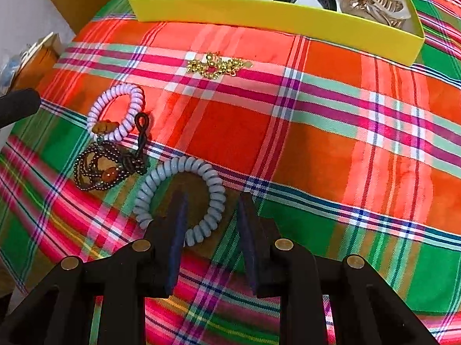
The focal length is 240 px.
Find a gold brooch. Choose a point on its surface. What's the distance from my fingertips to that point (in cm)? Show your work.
Where the fingertips would meet: pixel (212, 206), depth ≈ 12.9 cm
Gold brooch: pixel (215, 66), depth ≈ 17.8 cm
Ahead = object depth - fingertip depth = 17.8 - 12.9 = 4.9 cm
Right of the fingertips ≈ 0.3 cm
Down from the fingertips ≈ -9.4 cm
Distance = sqrt(ahead^2 + right^2 + down^2) = sqrt(4.9^2 + 0.3^2 + (-9.4)^2) = 10.6 cm
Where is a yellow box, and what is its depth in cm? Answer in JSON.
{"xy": [339, 28], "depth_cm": 15.0}
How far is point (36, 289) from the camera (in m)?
0.05
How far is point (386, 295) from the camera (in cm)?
4.6
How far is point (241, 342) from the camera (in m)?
0.09
